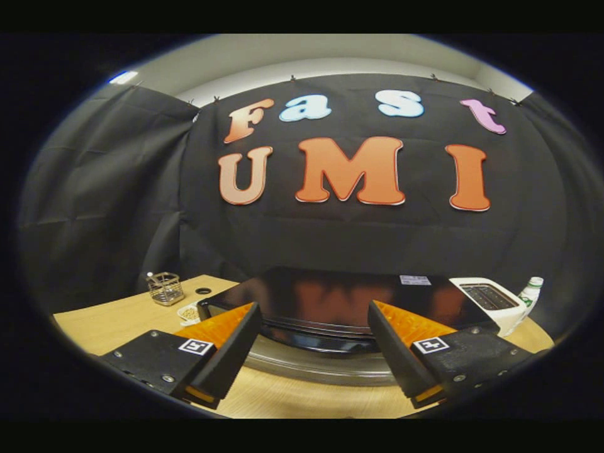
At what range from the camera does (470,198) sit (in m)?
0.489

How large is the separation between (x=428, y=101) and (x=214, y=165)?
98.9cm

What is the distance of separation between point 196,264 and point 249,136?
2.456 feet

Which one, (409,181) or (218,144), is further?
(218,144)

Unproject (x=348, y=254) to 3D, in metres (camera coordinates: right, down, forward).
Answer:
(0.153, 0.106, 0.649)

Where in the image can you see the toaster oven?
(323, 302)

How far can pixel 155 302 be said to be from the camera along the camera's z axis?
53.8cm

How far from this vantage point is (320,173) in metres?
0.673

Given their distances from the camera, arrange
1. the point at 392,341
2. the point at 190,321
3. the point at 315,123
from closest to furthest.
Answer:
the point at 392,341 < the point at 190,321 < the point at 315,123

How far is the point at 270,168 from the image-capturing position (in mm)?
746

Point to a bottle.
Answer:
(530, 292)

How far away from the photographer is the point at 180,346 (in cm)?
6.5

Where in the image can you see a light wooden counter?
(109, 320)

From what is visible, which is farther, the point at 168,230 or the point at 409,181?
the point at 168,230

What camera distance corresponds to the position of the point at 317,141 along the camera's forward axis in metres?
0.673

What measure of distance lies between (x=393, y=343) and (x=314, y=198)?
63.1 centimetres

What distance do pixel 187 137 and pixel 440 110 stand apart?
4.099ft

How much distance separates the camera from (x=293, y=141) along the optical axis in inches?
27.86

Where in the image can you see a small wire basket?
[165,289]

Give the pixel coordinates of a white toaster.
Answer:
(490, 302)

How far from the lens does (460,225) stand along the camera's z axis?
0.510m

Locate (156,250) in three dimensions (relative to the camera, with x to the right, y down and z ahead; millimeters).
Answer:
(-761, 133, 841)
